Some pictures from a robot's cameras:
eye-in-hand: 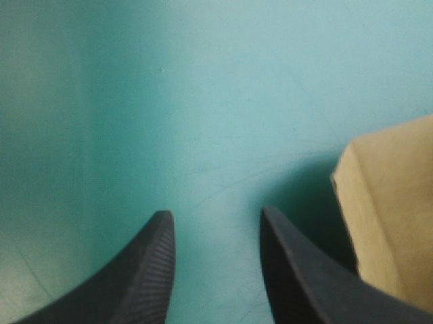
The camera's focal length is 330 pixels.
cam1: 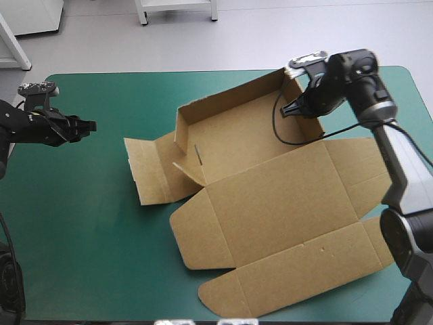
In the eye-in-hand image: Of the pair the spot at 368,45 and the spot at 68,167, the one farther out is the spot at 368,45.
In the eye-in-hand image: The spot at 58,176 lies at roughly 29.0 centimeters from the camera.
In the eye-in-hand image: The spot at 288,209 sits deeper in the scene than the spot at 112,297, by 24.6 centimeters.
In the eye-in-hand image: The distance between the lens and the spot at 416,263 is 30.8 centimeters.
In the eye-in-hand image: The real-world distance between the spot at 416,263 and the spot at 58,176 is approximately 32.9 centimeters.
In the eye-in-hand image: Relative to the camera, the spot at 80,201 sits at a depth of 28.8 centimeters.
